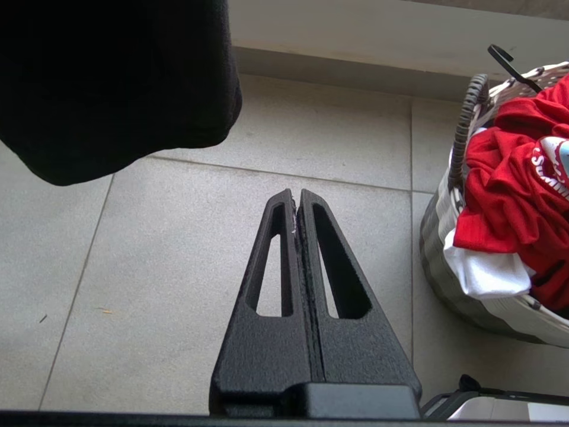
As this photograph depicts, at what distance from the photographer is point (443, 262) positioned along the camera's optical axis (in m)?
0.55

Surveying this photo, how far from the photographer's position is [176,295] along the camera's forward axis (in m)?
0.67

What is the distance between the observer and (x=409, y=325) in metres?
0.69

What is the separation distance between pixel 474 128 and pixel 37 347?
726mm

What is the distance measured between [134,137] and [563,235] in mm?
369

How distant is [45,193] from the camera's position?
0.72 meters

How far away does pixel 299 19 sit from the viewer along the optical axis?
0.72 metres

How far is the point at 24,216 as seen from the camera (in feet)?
2.29

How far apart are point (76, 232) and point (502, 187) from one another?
672 millimetres

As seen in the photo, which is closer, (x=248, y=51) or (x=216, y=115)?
(x=216, y=115)

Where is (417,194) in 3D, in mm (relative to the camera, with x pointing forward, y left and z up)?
(793, -263, 39)

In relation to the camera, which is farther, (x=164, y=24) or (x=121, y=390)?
(x=121, y=390)

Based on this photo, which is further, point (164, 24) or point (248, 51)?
point (248, 51)

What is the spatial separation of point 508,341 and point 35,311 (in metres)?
0.82

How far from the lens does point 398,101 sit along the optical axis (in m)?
0.87

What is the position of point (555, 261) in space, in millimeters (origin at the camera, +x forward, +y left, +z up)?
(398, -265, -47)

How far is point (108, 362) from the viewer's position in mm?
622
